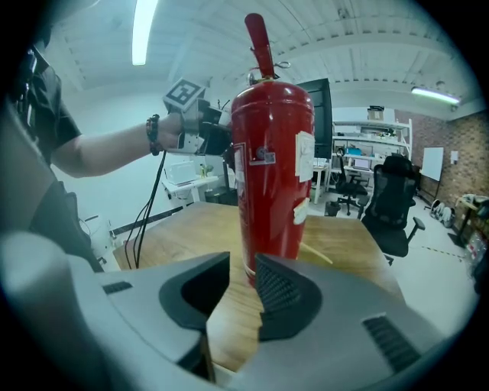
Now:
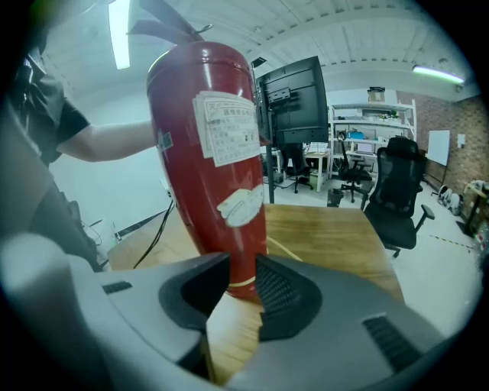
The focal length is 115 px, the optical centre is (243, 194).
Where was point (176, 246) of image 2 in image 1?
[196, 248]
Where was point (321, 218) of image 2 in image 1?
[323, 225]
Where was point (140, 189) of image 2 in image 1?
[141, 188]
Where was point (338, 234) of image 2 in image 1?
[343, 239]
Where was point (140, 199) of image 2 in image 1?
[139, 199]
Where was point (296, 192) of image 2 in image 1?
hidden
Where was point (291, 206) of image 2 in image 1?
hidden
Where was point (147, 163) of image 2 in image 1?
[150, 163]
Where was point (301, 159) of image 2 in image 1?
hidden
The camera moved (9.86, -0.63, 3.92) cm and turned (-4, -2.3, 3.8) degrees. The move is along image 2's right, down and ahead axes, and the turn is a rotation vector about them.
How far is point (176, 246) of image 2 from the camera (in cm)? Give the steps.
In image 1: (196, 248)
Lens distortion: too large to triangulate
Depth by eye ≈ 36.1 cm
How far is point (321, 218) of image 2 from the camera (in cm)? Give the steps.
In image 1: (323, 225)
Lens distortion: too large to triangulate
Depth by eye ≈ 38.0 cm
